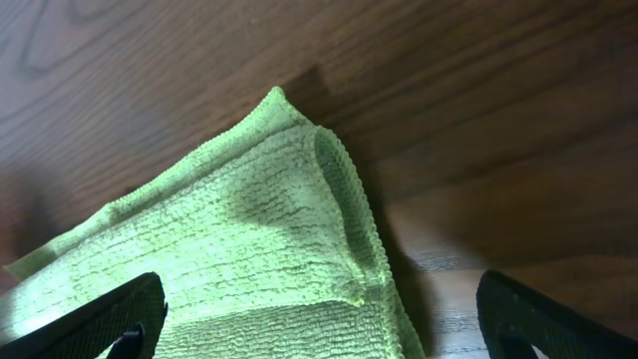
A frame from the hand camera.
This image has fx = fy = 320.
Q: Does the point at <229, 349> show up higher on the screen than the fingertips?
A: No.
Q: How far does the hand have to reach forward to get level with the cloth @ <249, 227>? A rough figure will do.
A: About 4 centimetres, forward only.
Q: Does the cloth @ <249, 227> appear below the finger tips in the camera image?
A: No.
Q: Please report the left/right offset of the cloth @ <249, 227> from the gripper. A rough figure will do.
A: Roughly 3 centimetres left for the cloth @ <249, 227>.
